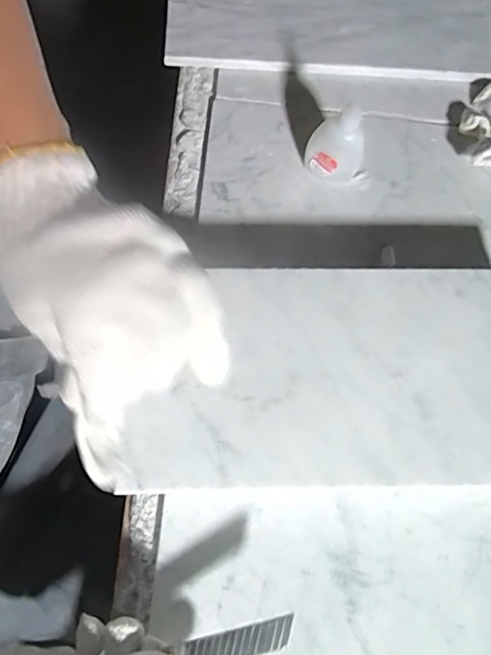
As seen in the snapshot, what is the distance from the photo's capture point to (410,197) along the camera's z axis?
46.0 centimetres

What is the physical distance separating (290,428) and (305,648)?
0.150m

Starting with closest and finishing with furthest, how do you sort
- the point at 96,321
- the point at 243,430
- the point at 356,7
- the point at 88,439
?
the point at 96,321 → the point at 88,439 → the point at 243,430 → the point at 356,7

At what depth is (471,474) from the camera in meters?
0.341

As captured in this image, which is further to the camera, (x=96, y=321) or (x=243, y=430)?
(x=243, y=430)

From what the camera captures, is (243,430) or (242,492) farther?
(242,492)

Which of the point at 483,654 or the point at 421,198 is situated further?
the point at 421,198

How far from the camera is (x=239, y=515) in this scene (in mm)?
366

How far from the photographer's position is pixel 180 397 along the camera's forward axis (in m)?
0.333

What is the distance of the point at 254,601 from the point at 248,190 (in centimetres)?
31.8

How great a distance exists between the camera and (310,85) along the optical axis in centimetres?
48.3

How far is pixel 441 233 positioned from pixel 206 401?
258 millimetres

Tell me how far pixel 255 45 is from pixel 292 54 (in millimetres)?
35

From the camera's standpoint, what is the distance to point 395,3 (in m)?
0.508

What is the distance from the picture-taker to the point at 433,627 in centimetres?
35.8

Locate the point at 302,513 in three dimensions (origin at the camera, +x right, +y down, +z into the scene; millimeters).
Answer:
(40, 132, 369)

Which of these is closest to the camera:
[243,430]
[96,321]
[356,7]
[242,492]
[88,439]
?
[96,321]

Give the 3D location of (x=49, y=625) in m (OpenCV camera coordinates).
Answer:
(-0.157, 0.237, 0.398)

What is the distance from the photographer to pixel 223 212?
0.437m

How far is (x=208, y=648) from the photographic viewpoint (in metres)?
0.307

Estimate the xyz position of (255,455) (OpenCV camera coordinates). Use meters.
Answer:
(0.005, 0.082, 0.328)

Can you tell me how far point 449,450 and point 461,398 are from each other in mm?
36
